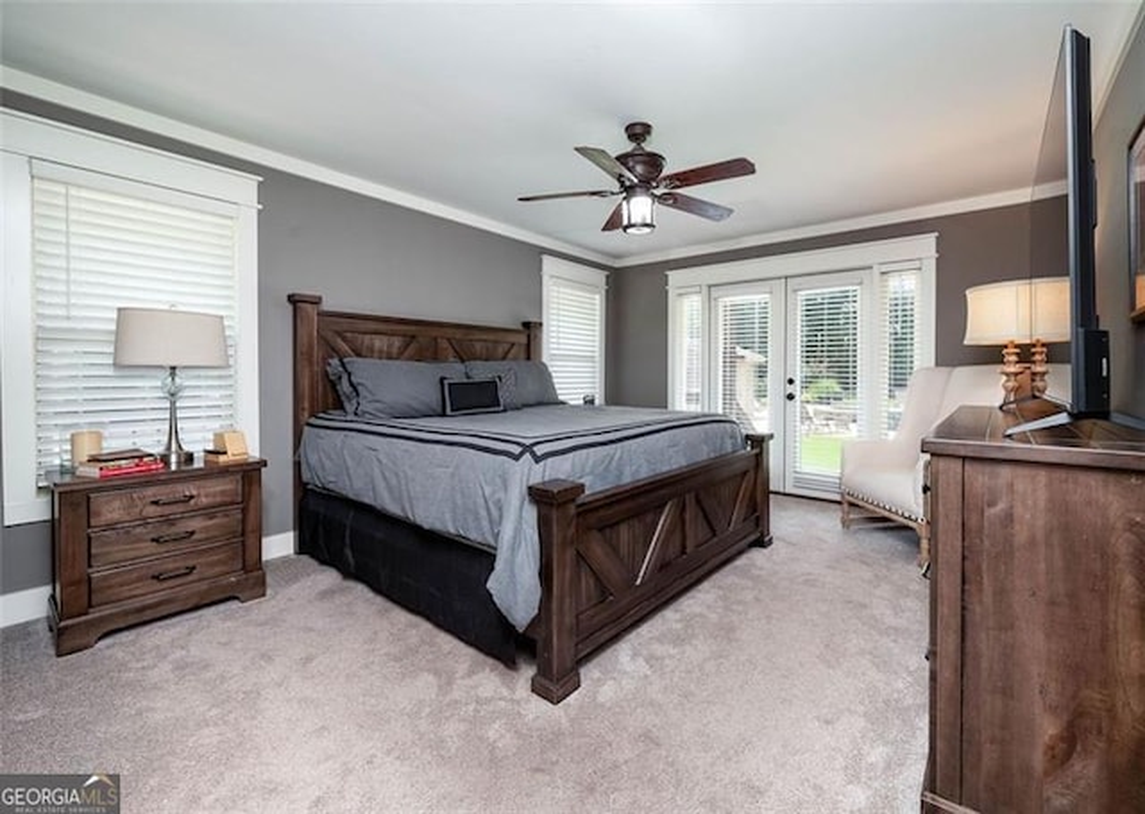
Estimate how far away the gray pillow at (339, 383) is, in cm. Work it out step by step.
Edge pixels: (331, 358), (354, 415)
Real span ≈ 37.9 cm
Span in pixels = sqrt((354 - 331)^2 + (415 - 358)^2) = 61 px
Focal length ≈ 550 px
Distance from the camera = focal length * real span / span in pixels = 550 * 37.9 / 61 = 341.7 cm
